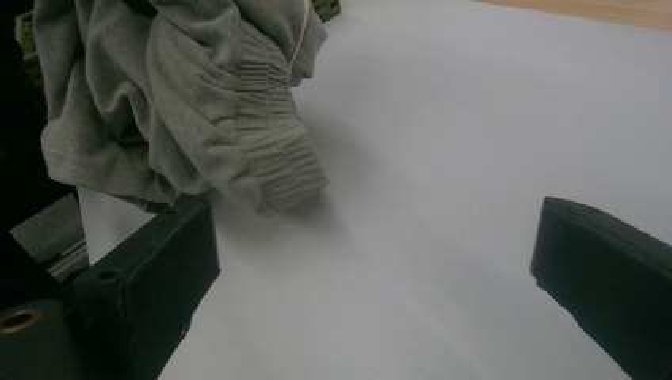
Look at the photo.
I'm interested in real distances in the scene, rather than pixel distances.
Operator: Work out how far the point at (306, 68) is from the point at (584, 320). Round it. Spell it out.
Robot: twenty-four centimetres
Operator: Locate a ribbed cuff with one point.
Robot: (278, 162)
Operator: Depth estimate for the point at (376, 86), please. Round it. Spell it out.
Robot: thirty-six centimetres
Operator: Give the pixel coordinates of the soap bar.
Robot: soap bar not found
